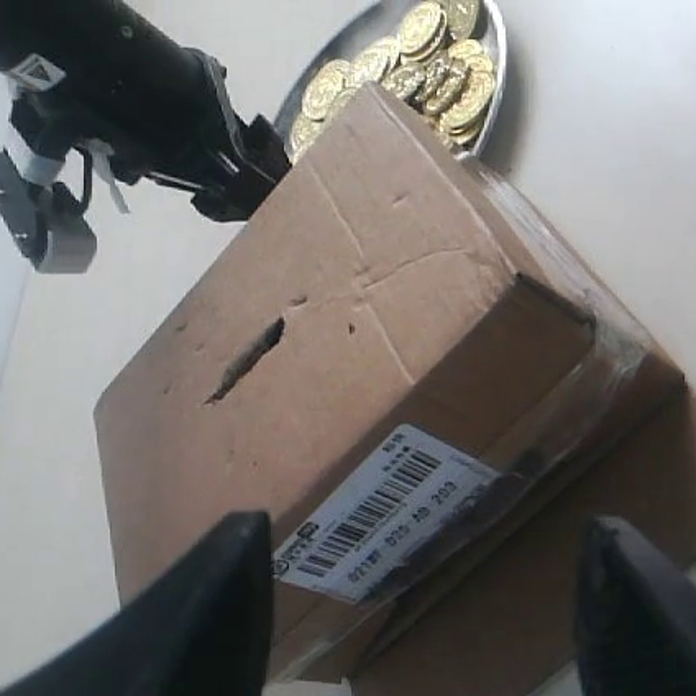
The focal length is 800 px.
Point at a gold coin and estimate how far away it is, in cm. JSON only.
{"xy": [325, 86], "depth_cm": 52.3}
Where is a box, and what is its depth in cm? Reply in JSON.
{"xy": [396, 352], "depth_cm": 25.0}
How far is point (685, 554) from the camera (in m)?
0.28
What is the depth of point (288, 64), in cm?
59.3
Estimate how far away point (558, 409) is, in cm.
26.3
